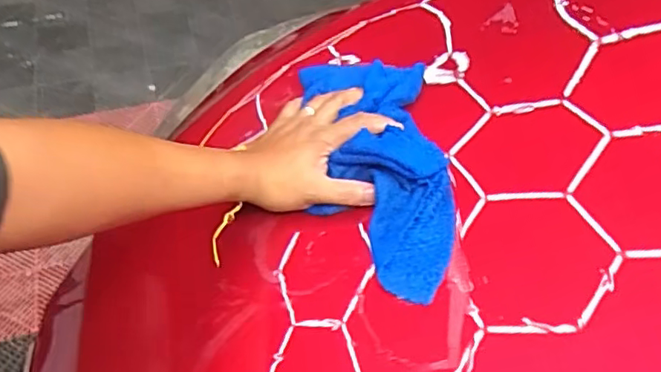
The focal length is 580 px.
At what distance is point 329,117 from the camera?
0.59m

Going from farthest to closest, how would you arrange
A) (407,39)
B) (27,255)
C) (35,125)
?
(27,255) → (407,39) → (35,125)

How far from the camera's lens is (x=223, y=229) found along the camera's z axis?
549 mm

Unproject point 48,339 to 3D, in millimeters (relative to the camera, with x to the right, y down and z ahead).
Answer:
(-320, 174, 643)

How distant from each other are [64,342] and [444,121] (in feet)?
3.94

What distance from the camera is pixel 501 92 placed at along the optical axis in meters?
1.57

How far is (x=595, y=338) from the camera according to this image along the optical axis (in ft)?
4.96

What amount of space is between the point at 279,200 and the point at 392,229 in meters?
0.11

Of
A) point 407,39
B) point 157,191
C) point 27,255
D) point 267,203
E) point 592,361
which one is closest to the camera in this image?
point 157,191

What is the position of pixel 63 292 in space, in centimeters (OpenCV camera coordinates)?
(-31.6, 12.5, 67.2)

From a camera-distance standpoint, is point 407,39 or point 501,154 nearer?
point 407,39

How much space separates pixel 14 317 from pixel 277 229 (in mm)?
1302

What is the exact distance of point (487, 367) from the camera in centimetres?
147.6

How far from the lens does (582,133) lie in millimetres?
1731

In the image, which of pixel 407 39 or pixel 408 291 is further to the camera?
pixel 407 39

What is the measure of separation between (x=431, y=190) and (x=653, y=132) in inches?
66.23

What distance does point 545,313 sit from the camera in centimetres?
156.5

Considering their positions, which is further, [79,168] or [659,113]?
[659,113]

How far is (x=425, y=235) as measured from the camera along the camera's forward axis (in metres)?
0.50

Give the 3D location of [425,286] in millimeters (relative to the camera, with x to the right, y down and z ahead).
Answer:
(78, 82, 479)

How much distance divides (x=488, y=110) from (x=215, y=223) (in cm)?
119.9

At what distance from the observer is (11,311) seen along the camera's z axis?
1566mm

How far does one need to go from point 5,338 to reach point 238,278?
1262 millimetres
